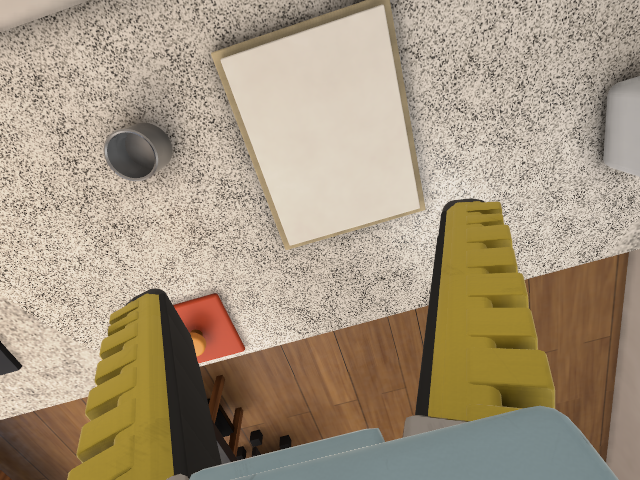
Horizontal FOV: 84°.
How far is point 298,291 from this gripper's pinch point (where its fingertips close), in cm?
46.6

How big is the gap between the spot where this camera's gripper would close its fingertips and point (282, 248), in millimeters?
426

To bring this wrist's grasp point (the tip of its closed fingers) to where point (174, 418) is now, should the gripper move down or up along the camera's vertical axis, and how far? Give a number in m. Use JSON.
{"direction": "down", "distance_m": 0.025}

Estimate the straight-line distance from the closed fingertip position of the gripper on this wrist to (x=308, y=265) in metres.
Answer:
0.44

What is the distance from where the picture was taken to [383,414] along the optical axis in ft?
6.79

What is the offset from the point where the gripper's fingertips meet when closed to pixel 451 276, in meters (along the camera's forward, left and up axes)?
(-0.050, -0.038, 0.005)

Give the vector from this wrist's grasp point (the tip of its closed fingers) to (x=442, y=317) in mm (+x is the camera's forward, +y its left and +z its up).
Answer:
(-60, -32, -3)

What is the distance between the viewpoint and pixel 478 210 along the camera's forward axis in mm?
115

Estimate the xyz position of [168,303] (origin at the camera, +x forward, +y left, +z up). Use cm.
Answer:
(13.2, 5.7, -2.4)

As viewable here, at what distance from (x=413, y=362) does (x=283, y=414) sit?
2.612ft

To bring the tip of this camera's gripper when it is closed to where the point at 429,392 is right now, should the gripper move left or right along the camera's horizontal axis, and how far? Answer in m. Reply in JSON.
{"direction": "right", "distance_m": 0.025}

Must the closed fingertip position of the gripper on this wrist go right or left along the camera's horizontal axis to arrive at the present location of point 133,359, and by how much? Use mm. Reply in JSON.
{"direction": "left", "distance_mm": 47}

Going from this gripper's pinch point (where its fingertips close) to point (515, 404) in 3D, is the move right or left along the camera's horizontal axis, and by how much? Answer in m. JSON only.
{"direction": "right", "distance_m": 0.038}

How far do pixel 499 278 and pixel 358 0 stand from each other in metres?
0.45

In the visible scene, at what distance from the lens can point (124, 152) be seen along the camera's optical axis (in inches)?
18.67

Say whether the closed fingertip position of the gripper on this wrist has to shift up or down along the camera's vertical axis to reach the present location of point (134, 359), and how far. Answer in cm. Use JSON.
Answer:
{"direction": "down", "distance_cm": 1.9}

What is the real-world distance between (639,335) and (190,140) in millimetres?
2257

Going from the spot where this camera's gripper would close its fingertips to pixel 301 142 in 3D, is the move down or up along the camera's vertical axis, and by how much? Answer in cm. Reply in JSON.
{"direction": "up", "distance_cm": 14.2}

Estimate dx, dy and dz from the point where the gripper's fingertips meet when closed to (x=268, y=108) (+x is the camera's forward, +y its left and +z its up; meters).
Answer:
(0.305, 0.060, 0.179)

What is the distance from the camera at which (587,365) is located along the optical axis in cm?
198.6
